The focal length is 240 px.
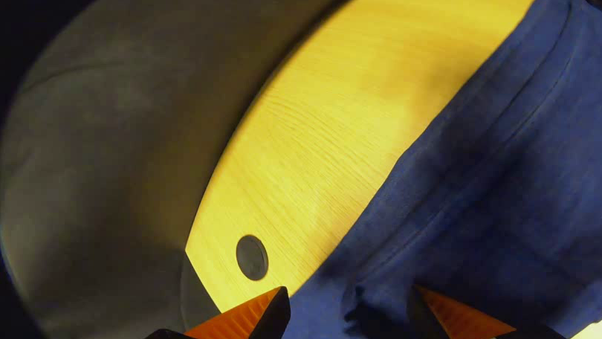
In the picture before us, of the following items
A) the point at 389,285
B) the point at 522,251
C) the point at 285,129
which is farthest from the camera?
the point at 285,129

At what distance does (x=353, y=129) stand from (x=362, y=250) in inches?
3.95

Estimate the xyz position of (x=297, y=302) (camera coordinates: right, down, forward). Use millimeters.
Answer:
(-8, 127, 173)

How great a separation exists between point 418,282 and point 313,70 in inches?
8.59

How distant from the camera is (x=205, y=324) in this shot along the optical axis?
8.6 centimetres

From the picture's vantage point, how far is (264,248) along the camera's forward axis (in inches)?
8.01

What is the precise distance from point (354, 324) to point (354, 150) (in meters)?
0.149

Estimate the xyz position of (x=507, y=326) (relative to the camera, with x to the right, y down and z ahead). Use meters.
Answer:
(0.088, 0.077, 0.051)

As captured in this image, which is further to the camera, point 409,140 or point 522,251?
point 409,140

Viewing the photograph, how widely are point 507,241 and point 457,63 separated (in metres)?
0.147

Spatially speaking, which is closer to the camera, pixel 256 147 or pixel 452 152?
pixel 452 152

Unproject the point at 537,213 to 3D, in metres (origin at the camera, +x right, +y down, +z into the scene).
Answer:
(0.135, 0.024, 0.083)

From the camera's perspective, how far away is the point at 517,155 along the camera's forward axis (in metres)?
0.096

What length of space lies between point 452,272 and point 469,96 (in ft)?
0.425

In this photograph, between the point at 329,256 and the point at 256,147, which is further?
the point at 256,147

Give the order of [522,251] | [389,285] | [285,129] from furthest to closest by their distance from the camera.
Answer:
[285,129], [389,285], [522,251]

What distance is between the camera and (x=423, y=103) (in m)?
0.146

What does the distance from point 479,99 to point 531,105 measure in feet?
0.120

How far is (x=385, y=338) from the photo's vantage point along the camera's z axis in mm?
120

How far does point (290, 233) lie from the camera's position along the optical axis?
190mm

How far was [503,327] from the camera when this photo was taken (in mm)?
52

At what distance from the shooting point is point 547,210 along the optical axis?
3.12 inches

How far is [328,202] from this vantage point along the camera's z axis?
176 mm
